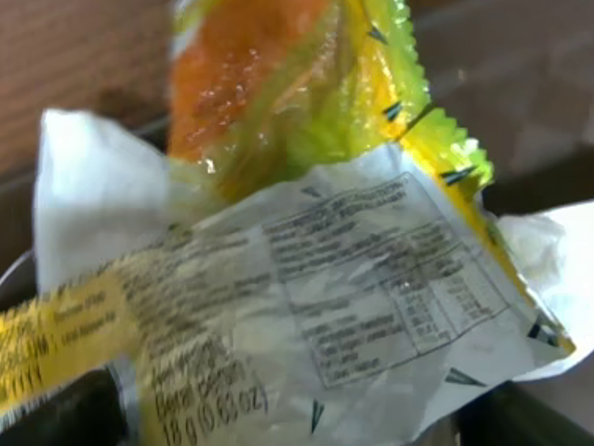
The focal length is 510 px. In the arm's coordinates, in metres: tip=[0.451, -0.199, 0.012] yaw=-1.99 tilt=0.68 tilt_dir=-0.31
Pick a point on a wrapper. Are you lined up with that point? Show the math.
Wrapper: at (303, 293)
Going straight down, the gripper lands at: (285, 395)
Offset right in the picture ≈ 0.003 m
Offset up in the picture ≈ 0.018 m
Picture right, in the arm's axes = (cos(yaw), sin(yaw)) = (cos(-1.99), sin(-1.99)) = (-0.407, -0.913)
Picture up, in the arm's axes = (-sin(yaw), cos(yaw)) = (0.913, -0.407)
Move = offset right × picture right + offset up × picture up = 0.003 × (-0.407, -0.913) + 0.018 × (0.913, -0.407) = (0.015, -0.010) m
New position = tip + move = (0.451, -0.199) + (0.015, -0.010) = (0.466, -0.209) m
Length of the move = √(0.015² + (-0.010)²) = 0.018 m
Lined up (within 0.02 m)? 0.018 < 0.02, so yes
